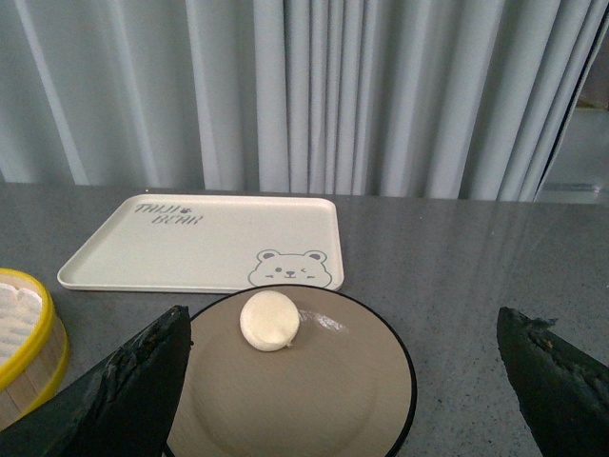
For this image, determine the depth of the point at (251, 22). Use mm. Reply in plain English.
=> 598 mm.
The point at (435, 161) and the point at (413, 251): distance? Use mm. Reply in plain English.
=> The distance is about 236 mm.
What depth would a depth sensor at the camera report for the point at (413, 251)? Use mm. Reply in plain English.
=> Somewhere near 574 mm.
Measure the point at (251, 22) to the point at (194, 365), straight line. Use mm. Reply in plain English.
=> Approximately 522 mm.
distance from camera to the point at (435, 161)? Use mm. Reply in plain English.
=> 720 mm, roughly.
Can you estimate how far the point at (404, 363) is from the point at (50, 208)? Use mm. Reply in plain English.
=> Best guess: 668 mm.
